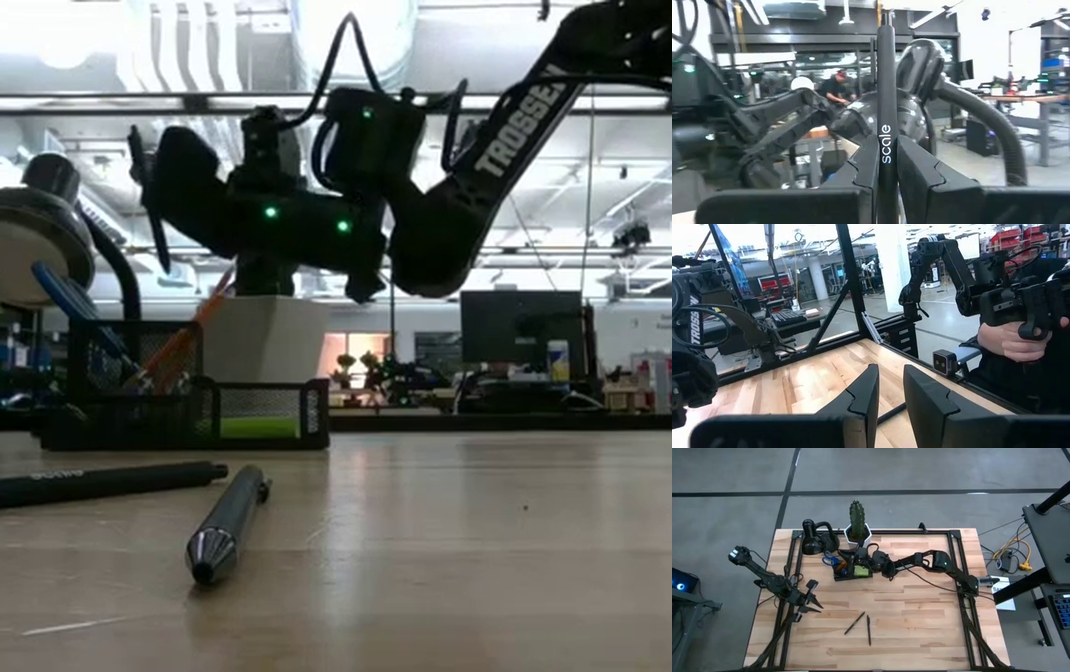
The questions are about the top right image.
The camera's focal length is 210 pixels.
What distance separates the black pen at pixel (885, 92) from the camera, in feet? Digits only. 0.4
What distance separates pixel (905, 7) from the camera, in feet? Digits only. 15.1
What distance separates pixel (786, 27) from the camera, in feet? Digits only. 14.2
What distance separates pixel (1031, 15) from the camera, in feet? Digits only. 13.5
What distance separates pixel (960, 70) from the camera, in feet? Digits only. 12.7
